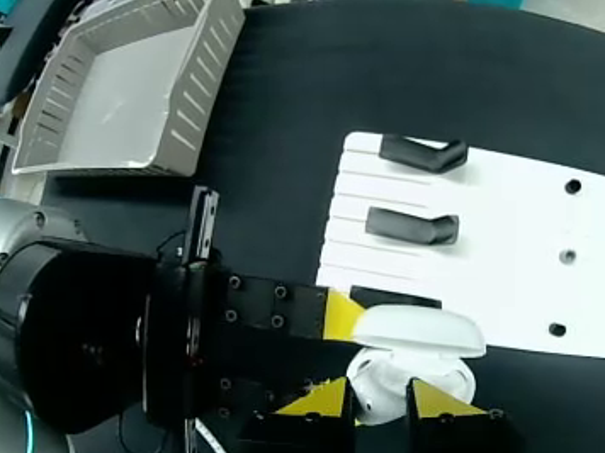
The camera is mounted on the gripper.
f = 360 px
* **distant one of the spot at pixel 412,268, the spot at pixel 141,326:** spot at pixel 412,268
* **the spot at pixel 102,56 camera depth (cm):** 48.8
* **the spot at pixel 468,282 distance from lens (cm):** 25.2
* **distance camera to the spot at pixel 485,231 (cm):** 25.4
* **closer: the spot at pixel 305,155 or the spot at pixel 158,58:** spot at pixel 305,155
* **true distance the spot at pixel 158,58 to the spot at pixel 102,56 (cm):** 16.2
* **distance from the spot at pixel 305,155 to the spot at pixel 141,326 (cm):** 22.5
